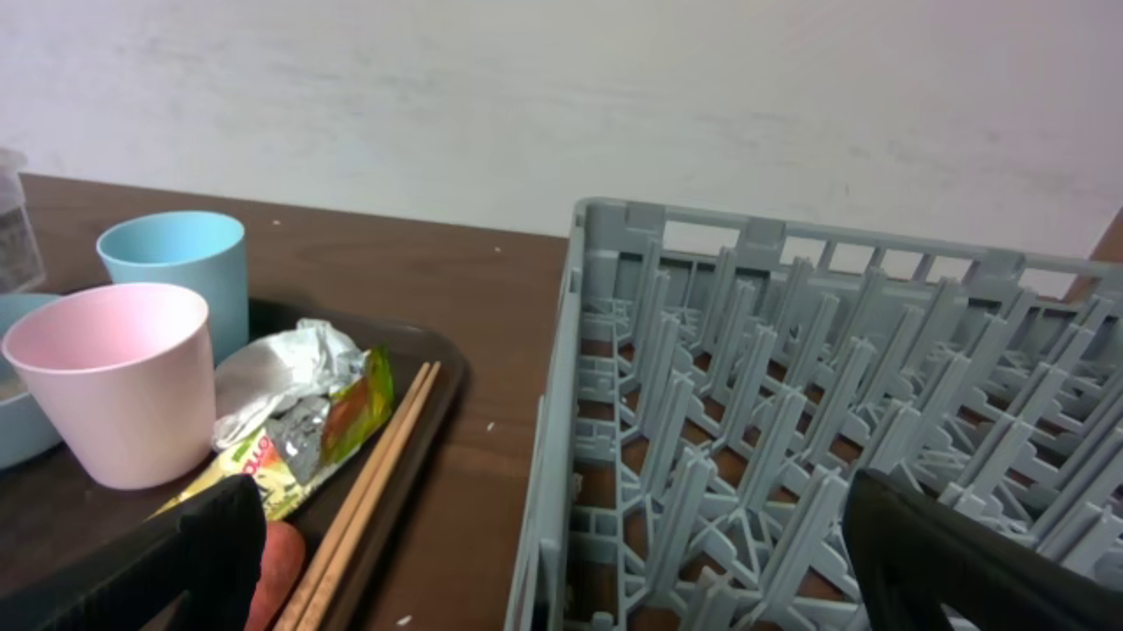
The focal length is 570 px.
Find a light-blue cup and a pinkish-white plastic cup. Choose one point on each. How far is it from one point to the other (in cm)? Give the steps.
Light-blue cup: pixel (178, 248), depth ~ 35.9 cm
Pinkish-white plastic cup: pixel (107, 340), depth ~ 28.7 cm
Gap in the image plane ~ 5.7 cm
Depth gap = 35.9 - 28.7 = 7.2 cm
Distance = sqrt(gap in the image plane**2 + depth gap**2) = sqrt(5.7**2 + 7.2**2) = 9.2 cm
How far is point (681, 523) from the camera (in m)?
0.233
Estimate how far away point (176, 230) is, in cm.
35.8
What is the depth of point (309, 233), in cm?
56.0
